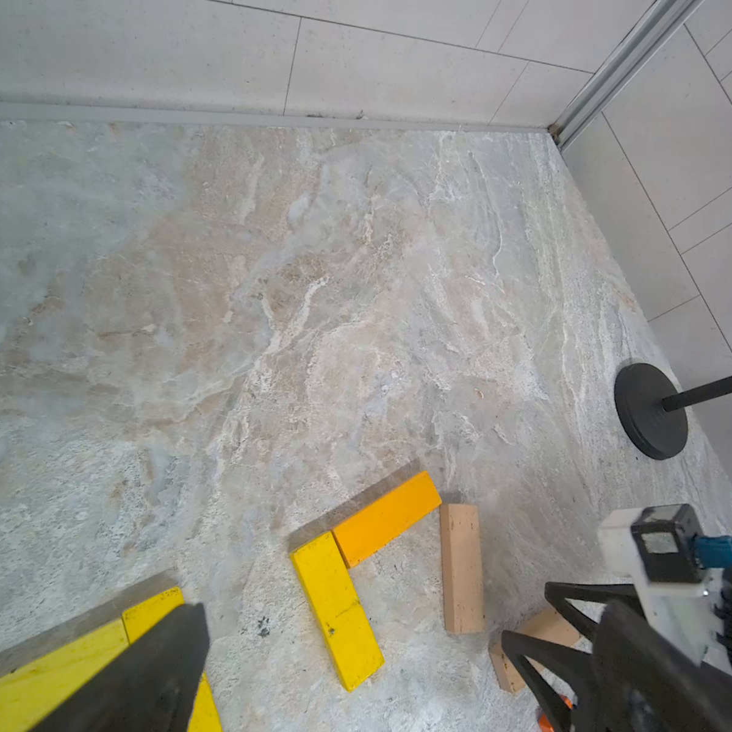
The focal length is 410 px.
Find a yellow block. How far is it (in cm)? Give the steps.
Pixel: (326, 581)
Edge pixels: (318, 620), (359, 603)
Apparent size = √((359 - 318)² + (620 - 603)²) = 44 px
Real size ≈ 2.8 cm
Distance = focal length · real size / apparent size = 410 · 2.8 / 44 = 26.1 cm
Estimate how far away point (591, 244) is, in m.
0.572
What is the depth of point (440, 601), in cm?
31.7
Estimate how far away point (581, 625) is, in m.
0.274
